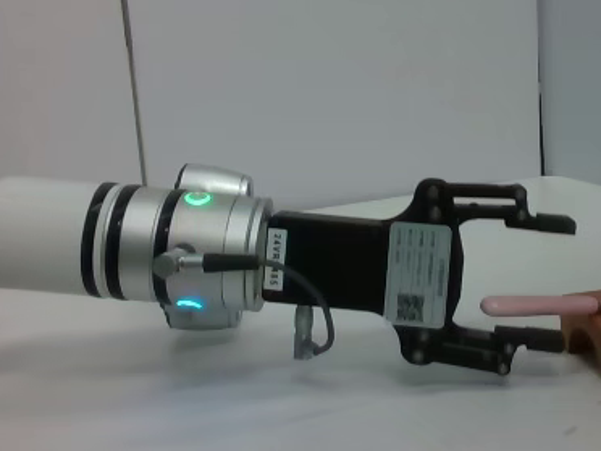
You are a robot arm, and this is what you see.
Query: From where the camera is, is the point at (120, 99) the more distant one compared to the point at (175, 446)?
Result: Yep.
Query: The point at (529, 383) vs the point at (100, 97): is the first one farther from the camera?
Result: Nope.
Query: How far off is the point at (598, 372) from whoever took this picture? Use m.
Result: 0.491 metres.
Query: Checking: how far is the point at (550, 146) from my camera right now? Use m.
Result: 0.978 metres.
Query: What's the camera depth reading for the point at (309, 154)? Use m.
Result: 0.913 metres.
